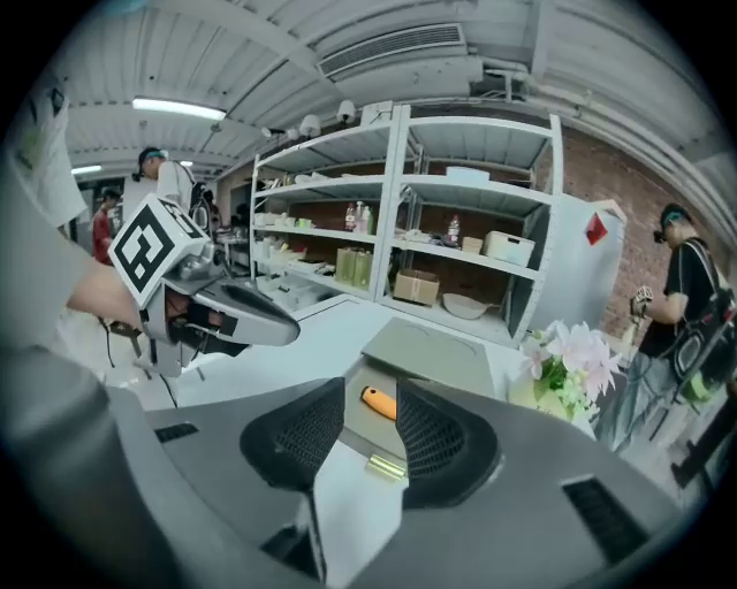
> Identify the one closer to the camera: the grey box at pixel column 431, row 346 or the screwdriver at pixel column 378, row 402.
the screwdriver
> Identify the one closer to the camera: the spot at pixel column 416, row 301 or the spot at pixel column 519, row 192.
the spot at pixel column 519, row 192
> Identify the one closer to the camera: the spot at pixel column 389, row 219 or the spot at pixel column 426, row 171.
the spot at pixel column 389, row 219
